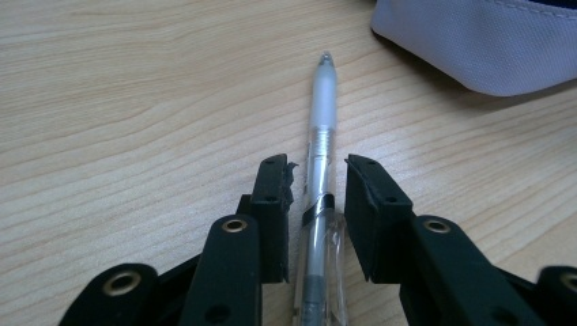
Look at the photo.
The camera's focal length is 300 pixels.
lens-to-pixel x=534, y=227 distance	0.11m
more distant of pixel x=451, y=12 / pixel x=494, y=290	pixel x=451, y=12
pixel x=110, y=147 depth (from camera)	0.13m
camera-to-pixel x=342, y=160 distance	0.11m
